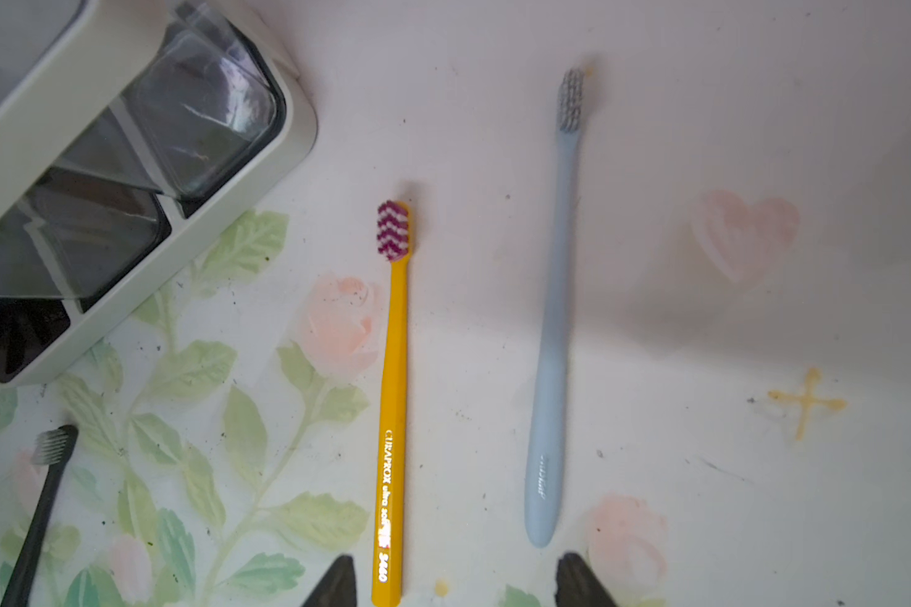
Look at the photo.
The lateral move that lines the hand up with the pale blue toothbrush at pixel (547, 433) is 39 mm right.
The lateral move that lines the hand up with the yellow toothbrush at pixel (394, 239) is 28 mm left.
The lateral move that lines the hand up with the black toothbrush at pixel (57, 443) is 238 mm left.
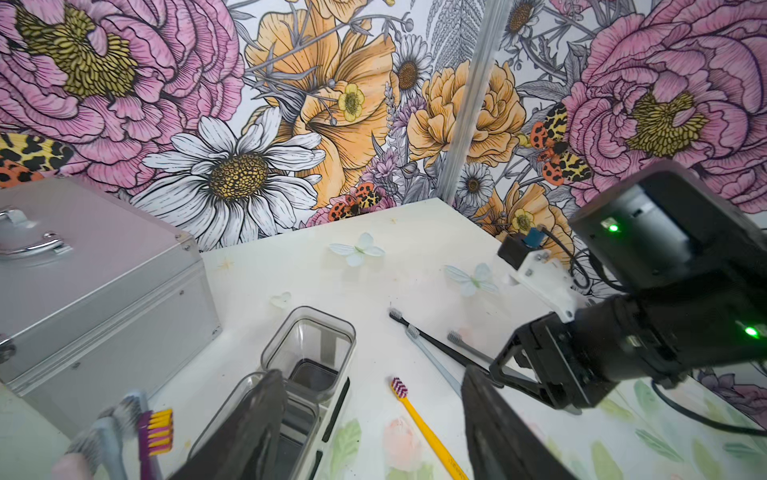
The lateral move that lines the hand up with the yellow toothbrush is 29 mm right.
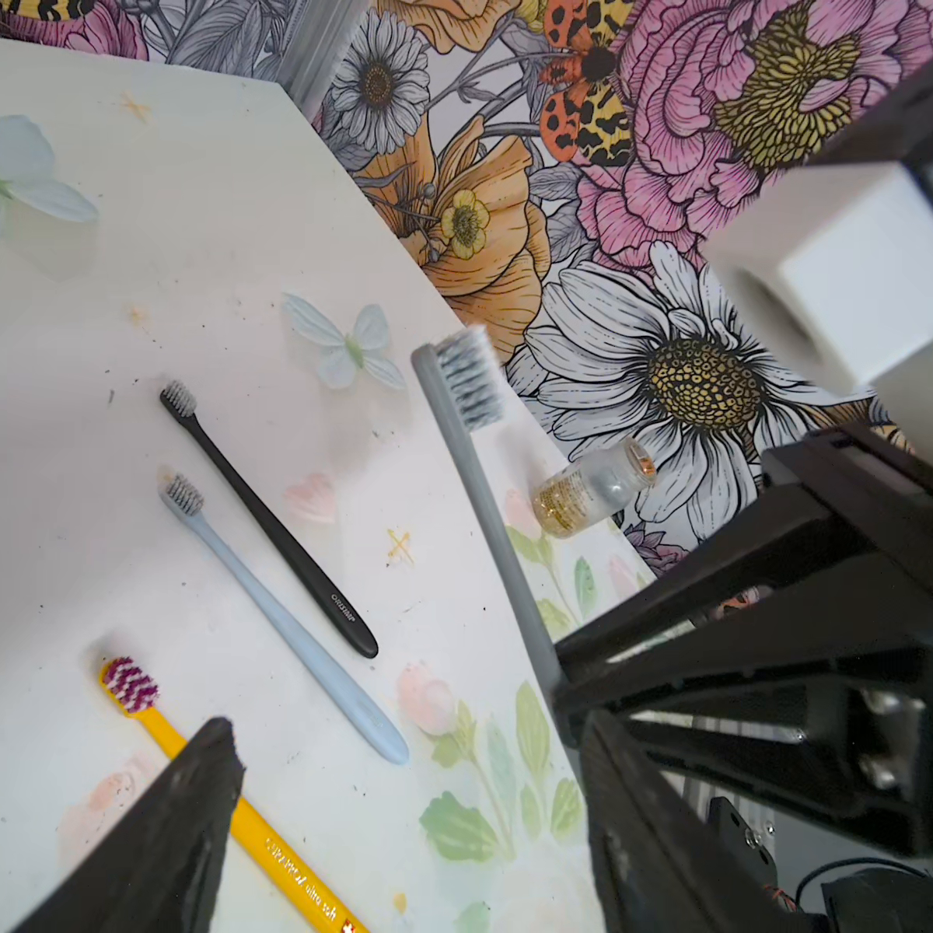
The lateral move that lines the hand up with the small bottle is 153 mm right.
